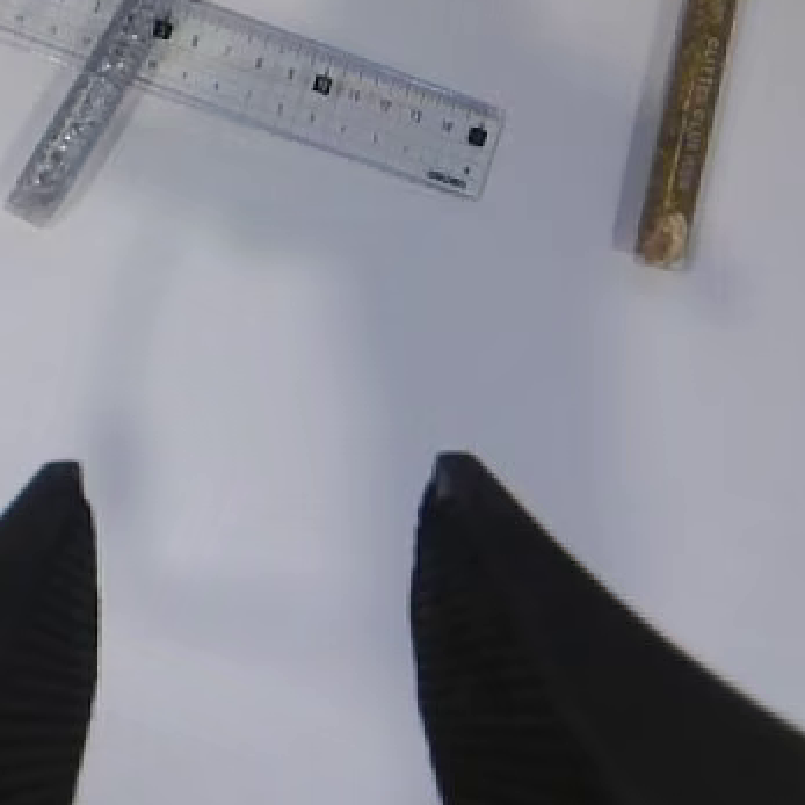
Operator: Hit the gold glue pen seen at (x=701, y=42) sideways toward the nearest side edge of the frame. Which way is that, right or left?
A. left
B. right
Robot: B. right
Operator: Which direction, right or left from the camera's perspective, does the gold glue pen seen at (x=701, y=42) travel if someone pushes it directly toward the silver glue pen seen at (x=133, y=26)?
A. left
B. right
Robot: A. left
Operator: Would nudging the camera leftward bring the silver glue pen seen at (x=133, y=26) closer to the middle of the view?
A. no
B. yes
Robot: B. yes
